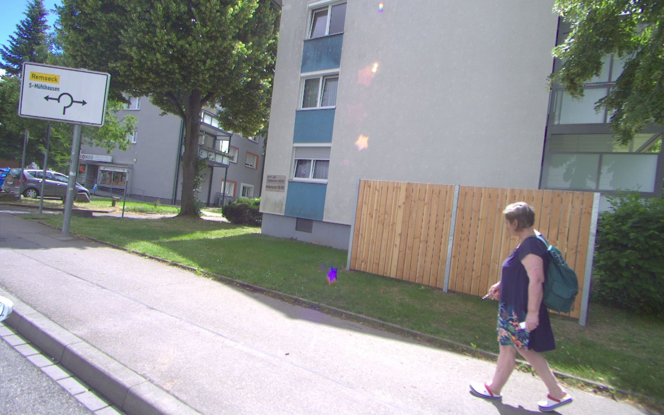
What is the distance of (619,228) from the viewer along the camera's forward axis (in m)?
6.17

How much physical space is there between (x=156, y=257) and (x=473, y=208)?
6278mm

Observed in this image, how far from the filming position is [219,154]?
95.0 feet

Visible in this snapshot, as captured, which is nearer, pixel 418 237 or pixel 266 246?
pixel 418 237

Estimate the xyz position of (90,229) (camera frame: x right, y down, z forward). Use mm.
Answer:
(-6974, 348, 9797)

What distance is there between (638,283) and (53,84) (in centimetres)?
1292

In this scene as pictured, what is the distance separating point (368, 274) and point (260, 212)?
24.9ft

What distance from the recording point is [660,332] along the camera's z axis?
532 cm

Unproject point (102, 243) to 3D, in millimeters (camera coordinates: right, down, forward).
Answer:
(-5404, 611, 7998)

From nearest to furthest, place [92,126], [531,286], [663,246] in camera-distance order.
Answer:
[531,286] → [663,246] → [92,126]

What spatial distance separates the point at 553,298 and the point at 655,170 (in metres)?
7.98

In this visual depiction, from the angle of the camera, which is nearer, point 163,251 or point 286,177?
point 163,251

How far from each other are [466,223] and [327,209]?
660cm

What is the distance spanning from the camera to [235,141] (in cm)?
3410

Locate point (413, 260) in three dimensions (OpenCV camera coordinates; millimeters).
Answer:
(1560, 819, 6666)

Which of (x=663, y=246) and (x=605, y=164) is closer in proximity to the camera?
(x=663, y=246)

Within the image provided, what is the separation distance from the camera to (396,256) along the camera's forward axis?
6855 mm

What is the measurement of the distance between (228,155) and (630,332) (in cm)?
2920

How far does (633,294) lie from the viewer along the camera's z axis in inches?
240

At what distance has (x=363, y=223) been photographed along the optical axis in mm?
7288

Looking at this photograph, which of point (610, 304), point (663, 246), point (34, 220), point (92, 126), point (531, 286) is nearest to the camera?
point (531, 286)

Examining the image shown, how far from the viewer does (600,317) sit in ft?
19.2

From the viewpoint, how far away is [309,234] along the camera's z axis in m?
12.7
